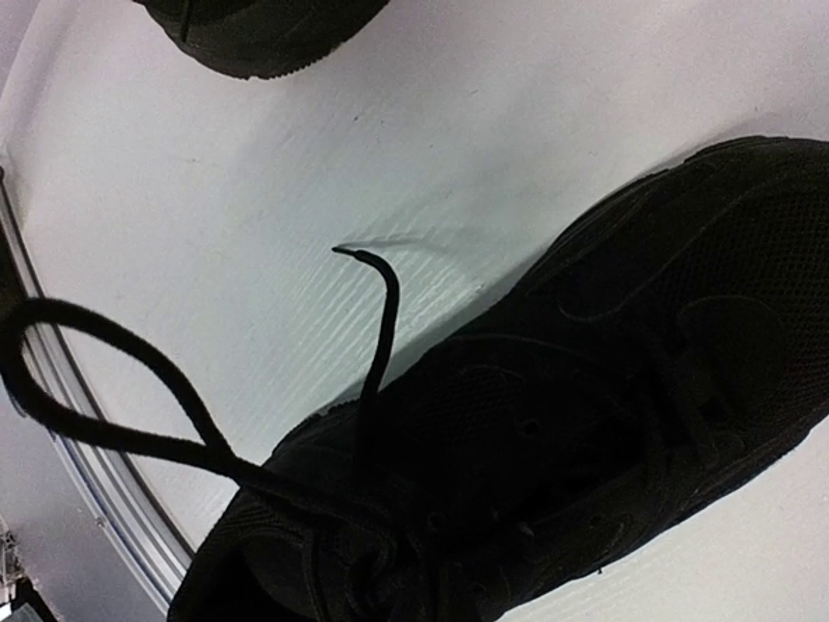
Question: What is the current distance between the fingertips and the shoe @ (714, 307)? I need it in meters.
Answer: 0.081 m

